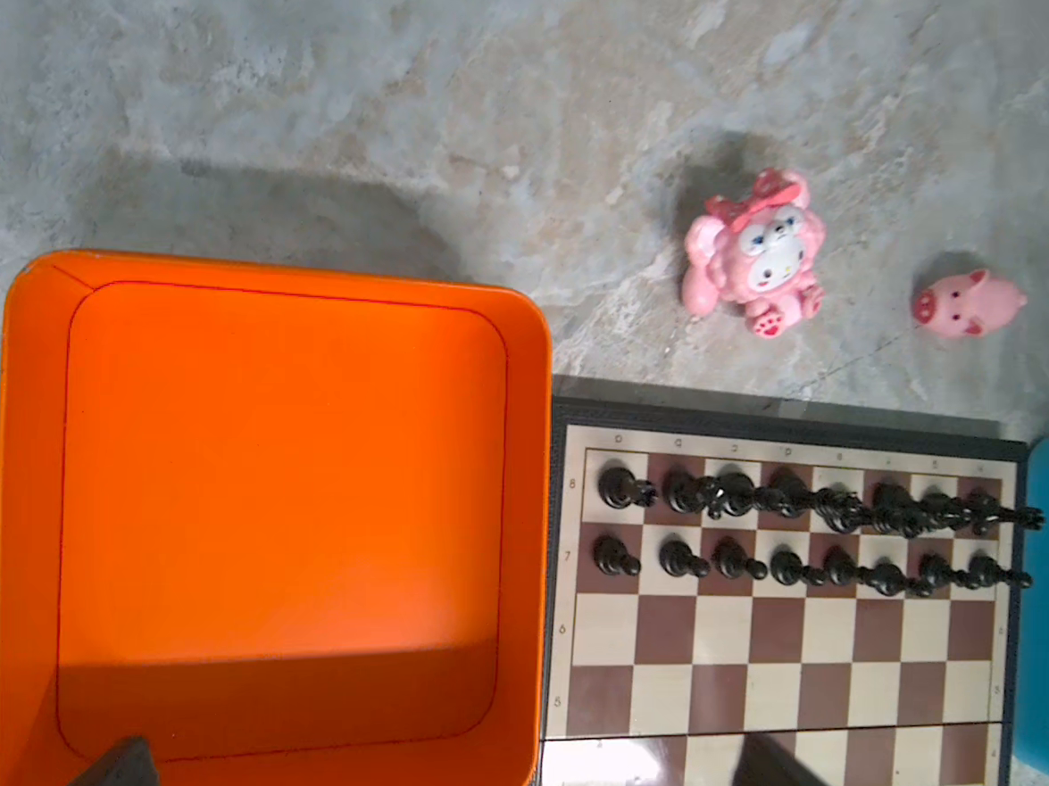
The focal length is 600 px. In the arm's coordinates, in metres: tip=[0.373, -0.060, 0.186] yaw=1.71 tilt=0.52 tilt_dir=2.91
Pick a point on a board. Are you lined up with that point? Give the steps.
Board: at (778, 656)
Going straight down, the gripper lands at: (355, 550)
Gap right in the picture ≈ 0.207 m
Gap up in the picture ≈ -0.056 m
Picture right, in the arm's axes = (cos(yaw), sin(yaw)) = (cos(1.71), sin(1.71)) = (-0.139, 0.990)
Picture up, in the arm's axes = (-sin(yaw), cos(yaw)) = (-0.990, -0.139)
Move = gap right × picture right + gap up × picture up = 0.207 × (-0.139, 0.990) + (-0.056) × (-0.990, -0.139) = (0.027, 0.213) m
New position = tip + move = (0.373, -0.060) + (0.027, 0.213) = (0.400, 0.153) m
Distance to move = √(0.027² + 0.213²) = 0.215 m
Lined up (within 0.02 m)? 0.215 ≥ 0.02, so no
